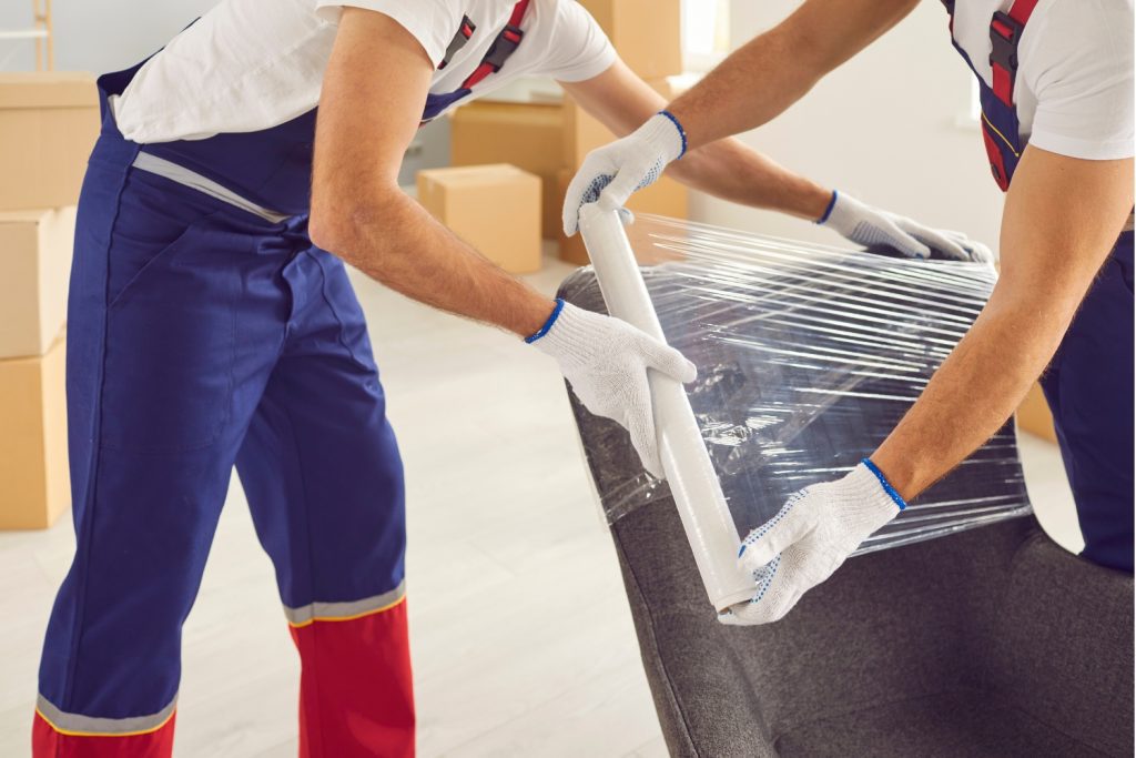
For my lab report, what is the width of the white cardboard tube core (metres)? 0.04
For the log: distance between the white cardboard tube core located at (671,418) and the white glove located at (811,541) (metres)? 0.20
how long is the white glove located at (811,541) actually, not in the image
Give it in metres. 0.23
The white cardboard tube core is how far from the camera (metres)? 1.99
